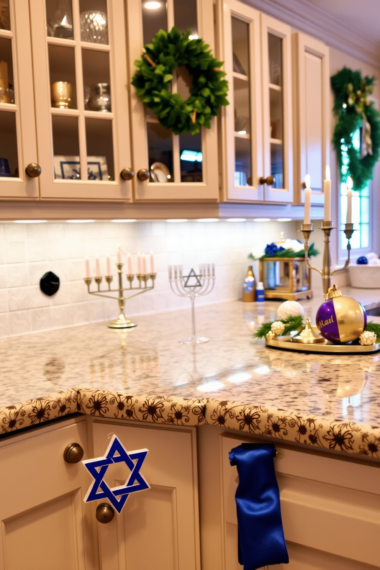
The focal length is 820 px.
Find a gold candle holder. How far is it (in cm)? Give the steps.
Location: (326, 251)
Endpoints: (326, 220), (326, 294)
Apparent size = 294 - 220 = 74 px
True size ≈ 18.8 cm
Depth = focal length * true size / apparent size = 820 * 18.8 / 74 = 208.3 cm
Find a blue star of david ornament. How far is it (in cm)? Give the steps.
Location: (102, 467)
Endpoints: (88, 502), (135, 449)
Apparent size = sqrt((135 - 88)^2 + (502 - 449)^2) = 71 px
True size ≈ 14.5 cm
Depth = focal length * true size / apparent size = 820 * 14.5 / 71 = 167.5 cm
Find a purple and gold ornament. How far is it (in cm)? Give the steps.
Location: (341, 317)
Endpoints: (328, 290), (352, 340)
Apparent size = sqrt((352 - 328)^2 + (340 - 290)^2) = 55 px
True size ≈ 13.7 cm
Depth = focal length * true size / apparent size = 820 * 13.7 / 55 = 204.3 cm
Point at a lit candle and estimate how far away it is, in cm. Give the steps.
Location: (327, 195)
Endpoints: (327, 165), (327, 221)
Apparent size = 221 - 165 = 56 px
True size ≈ 13.9 cm
Depth = focal length * true size / apparent size = 820 * 13.9 / 56 = 203.5 cm
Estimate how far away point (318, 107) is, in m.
3.048
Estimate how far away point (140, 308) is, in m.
2.795
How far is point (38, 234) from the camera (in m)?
2.479
